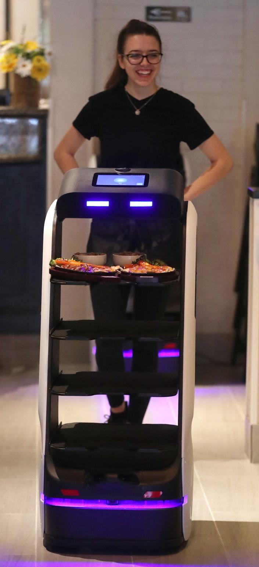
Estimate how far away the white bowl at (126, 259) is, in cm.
734.7
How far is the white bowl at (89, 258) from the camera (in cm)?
734.3
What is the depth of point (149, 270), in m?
7.239
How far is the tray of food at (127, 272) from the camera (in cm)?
722.7
